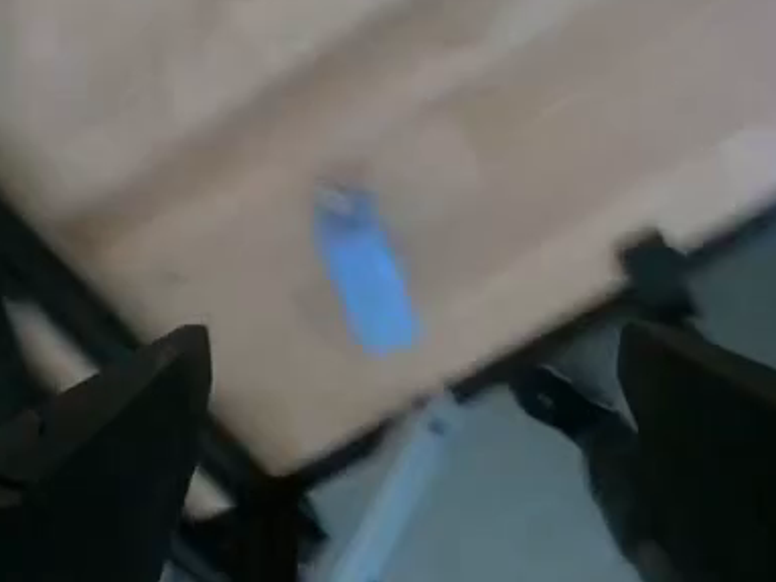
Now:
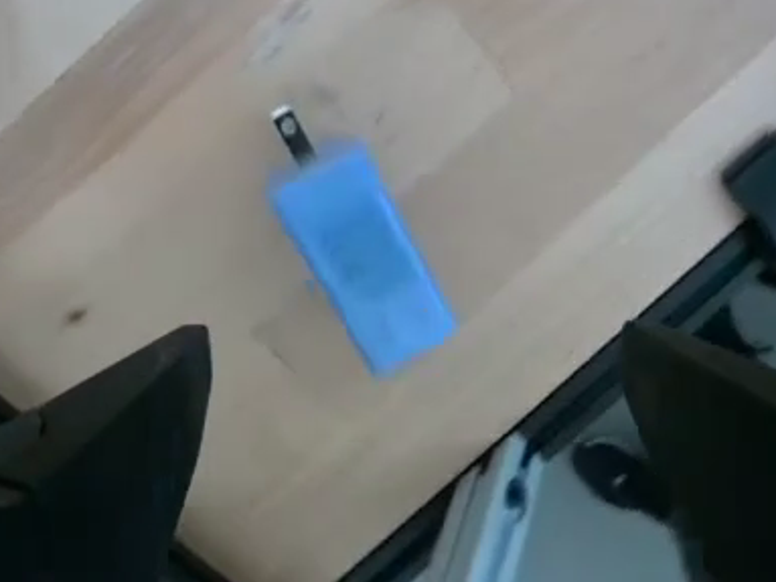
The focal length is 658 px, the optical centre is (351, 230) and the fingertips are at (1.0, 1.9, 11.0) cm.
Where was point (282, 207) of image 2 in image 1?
[319, 242]
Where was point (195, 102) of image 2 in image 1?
[275, 163]
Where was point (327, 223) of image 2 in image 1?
[344, 261]
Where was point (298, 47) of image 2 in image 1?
[349, 137]
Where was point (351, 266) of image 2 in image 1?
[358, 289]
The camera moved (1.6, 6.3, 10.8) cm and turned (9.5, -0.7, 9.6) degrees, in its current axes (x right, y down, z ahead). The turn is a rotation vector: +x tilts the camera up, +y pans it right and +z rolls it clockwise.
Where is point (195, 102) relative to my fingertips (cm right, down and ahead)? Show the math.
Same point in image 1: (275, 163)
Lens distortion: small
Corrected for the turn = (275, 163) rotated by (-9.5, 0.7, -9.6) degrees = (282, 285)
Shift in y = 285 - 102 = 183 px
Pixels from centre = 285 - 230 = 55 px
Depth = (focal length × move down - pixels from centre × move ahead) / shift = (658 × 6.3 - 55 × 10.8) / 183 = (4145.4 - 594) / 183 = 3551.4 / 183 = 19.4 cm
Right of the camera = (x - centre x) × depth / focal length = (195 - 351) × 19.4 / 658 = -4.6 cm
Down from the camera = (y - centre y) × depth / focal length = (102 - 230) × 19.4 / 658 = -3.8 cm
Offset = (right, down, depth) - fingertips = (-4.6, -3.8, 19.4) - (1.0, 1.9, 11.0) = (-5.6, -5.7, 8.4) cm
Would the fingertips close on that exact spot? no
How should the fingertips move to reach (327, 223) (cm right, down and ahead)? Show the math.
Same point in image 1: (344, 261)
Lens distortion: small
Corrected for the turn = (344, 261) rotated by (-9.5, 0.7, -9.6) degrees = (367, 372)
Shift in y = 372 - 223 = 149 px
Pixels from centre = 372 - 230 = 142 px
Depth = (focal length × move down - pixels from centre × move ahead) / shift = (658 × 6.3 - 142 × 10.8) / 149 = (4145.4 - 1533.6) / 149 = 2611.8 / 149 = 17.5 cm
Right of the camera = (x - centre x) × depth / focal length = (327 - 351) × 17.5 / 658 = -0.6 cm
Down from the camera = (y - centre y) × depth / focal length = (223 - 230) × 17.5 / 658 = -0.2 cm
Offset = (right, down, depth) - fingertips = (-0.6, -0.2, 17.5) - (1.0, 1.9, 11.0) = (-1.6, -2.1, 6.5) cm
Would the fingertips close on that exact spot? no
